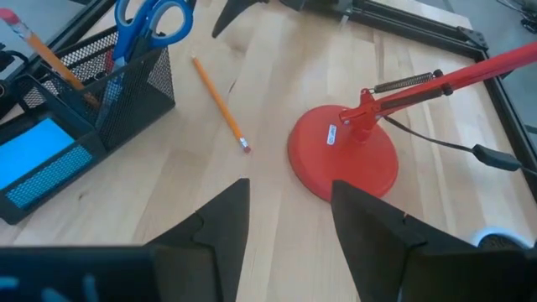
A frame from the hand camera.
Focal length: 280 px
Operator: Copying the photo's arrangement of the blue-handled scissors seen at (x=140, y=28) and the orange pencil seen at (x=230, y=120) onto a shelf, which side would the blue-handled scissors seen at (x=140, y=28) occupy, right or left?
Robot: left
Operator: Ranking the objects by how close they appear to the image's bottom edge, closest first, does the orange pencil seen at (x=230, y=120) rank above the blue-handled scissors seen at (x=140, y=28)?
Robot: yes
Operator: If I push the blue-handled scissors seen at (x=140, y=28) from its left side, will it move toward the centre or away from the centre of the photo?
Robot: toward the centre
